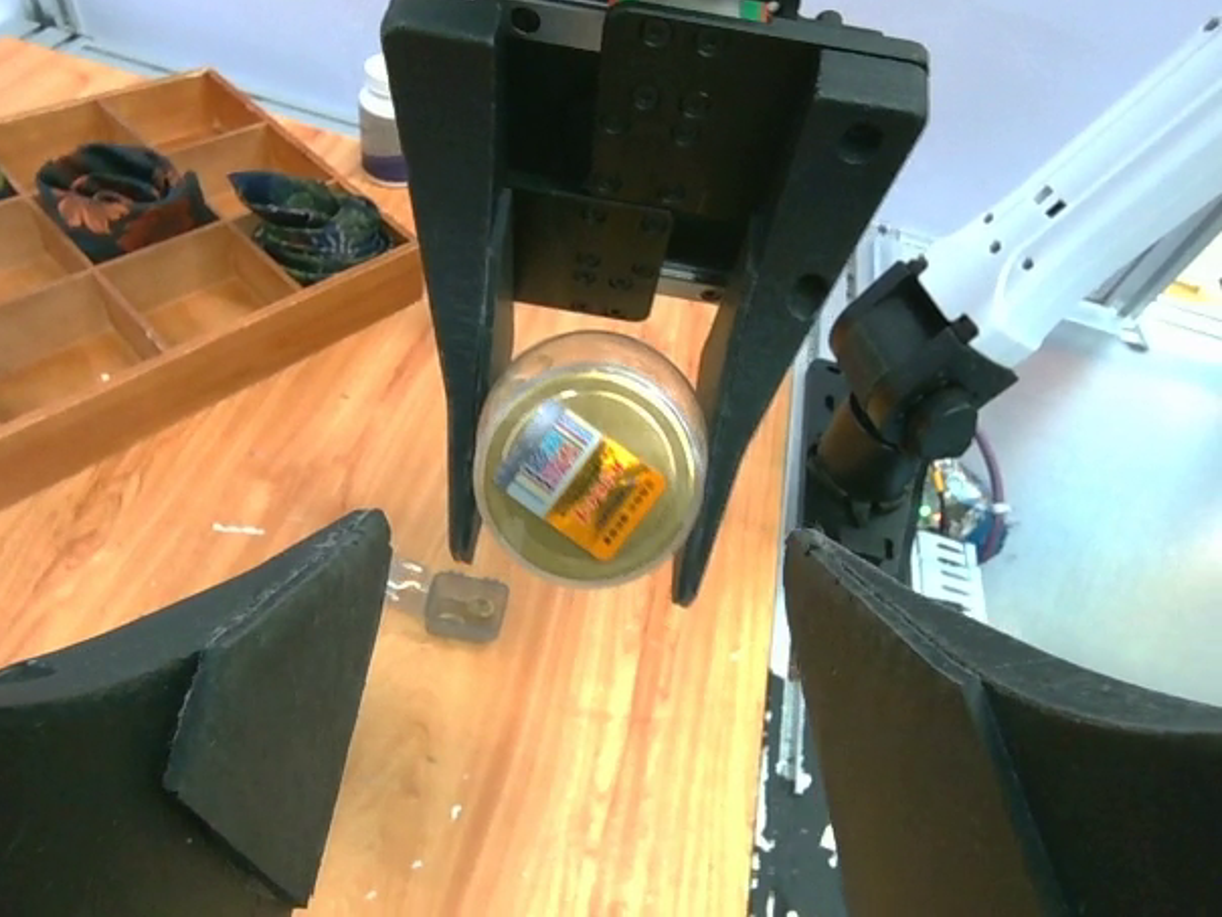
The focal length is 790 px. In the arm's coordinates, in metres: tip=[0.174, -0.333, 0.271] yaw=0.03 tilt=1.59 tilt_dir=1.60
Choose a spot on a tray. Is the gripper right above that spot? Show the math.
Tray: at (63, 359)
Spot straight below the gripper: (583, 536)
Error right in the image ≈ -0.285 m
Error up in the image ≈ 0.251 m
Image right, in the arm's axes = (cos(yaw), sin(yaw)) = (cos(0.03), sin(0.03)) = (1.000, 0.030)
Image up, in the arm's axes = (-sin(yaw), cos(yaw)) = (-0.030, 1.000)
Move = error right · image right + error up · image up = -0.285 · (1.000, 0.030) + 0.251 · (-0.030, 1.000) = (-0.293, 0.242) m
Goal = tip + move = (0.174, -0.333) + (-0.293, 0.242) = (-0.119, -0.091) m
Length of the move = √((-0.293)² + 0.242²) = 0.380 m
Lined up (within 0.02 m)? 0.380 ≥ 0.02, so no
